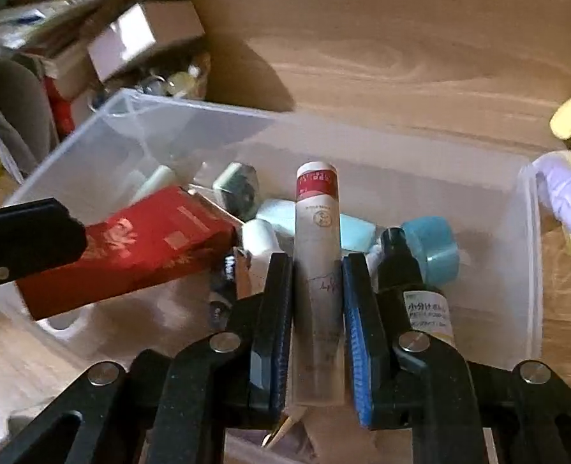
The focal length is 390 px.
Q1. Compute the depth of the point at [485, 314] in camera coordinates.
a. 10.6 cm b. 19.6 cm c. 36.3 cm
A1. b. 19.6 cm

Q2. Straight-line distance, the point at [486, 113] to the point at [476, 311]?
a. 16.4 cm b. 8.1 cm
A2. a. 16.4 cm

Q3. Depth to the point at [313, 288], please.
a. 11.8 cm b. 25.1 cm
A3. a. 11.8 cm

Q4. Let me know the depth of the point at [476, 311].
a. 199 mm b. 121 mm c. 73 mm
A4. a. 199 mm

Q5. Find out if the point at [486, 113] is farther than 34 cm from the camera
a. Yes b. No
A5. b. No

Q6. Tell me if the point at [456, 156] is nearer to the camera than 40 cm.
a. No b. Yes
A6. b. Yes

